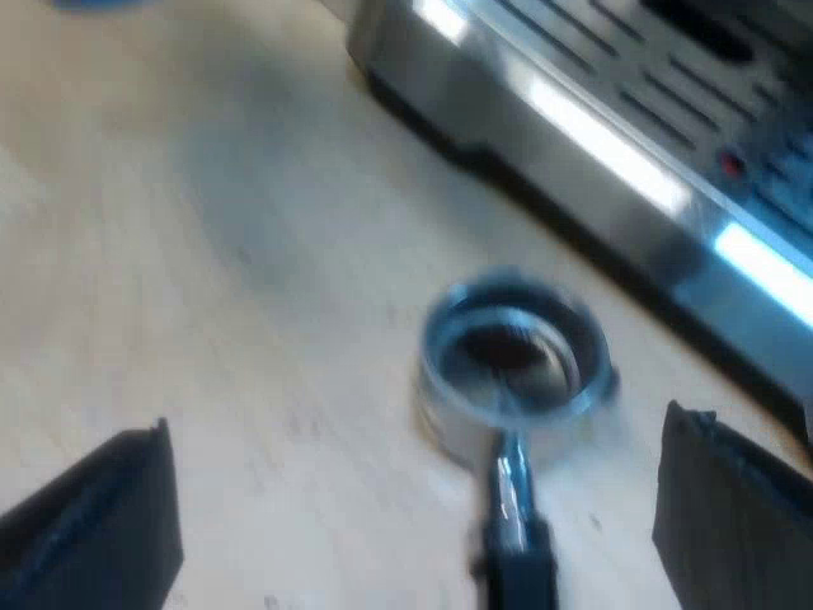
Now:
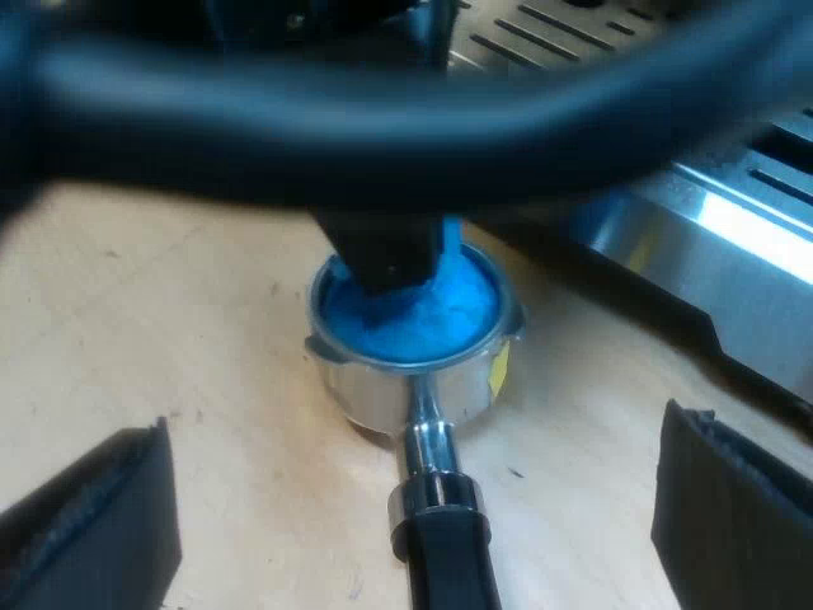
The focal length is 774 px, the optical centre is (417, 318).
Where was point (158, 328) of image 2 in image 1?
[272, 324]
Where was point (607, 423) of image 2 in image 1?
hidden
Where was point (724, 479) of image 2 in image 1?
on the gripper
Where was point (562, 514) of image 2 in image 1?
[626, 565]
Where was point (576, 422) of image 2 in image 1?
[650, 475]
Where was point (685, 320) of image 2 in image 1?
[771, 389]
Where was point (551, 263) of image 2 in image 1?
[648, 303]
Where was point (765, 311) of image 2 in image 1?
out of view
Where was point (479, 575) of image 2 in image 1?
out of view
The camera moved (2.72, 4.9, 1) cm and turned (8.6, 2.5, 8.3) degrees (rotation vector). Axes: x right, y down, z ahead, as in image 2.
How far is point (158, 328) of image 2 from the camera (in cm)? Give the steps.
Same point in image 1: (272, 324)
Lens distortion: small
With the camera's turn undone = (272, 324) rotated by (-8.6, -2.5, -8.3) degrees = (245, 465)
Parallax in y = 465 − 328 = 137 px
Pixels from centre = 465 − 318 = 147 px
Depth = (focal length × move down − pixels from centre × move ahead) / parallax = (774 × 4.9 − 147 × 1) / 137 = (3792.6 − 147) / 137 = 3645.6 / 137 = 26.6 cm
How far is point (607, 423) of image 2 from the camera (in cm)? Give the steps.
Same point in image 1: hidden, so can't triangulate
Depth ≈ 25.3 cm
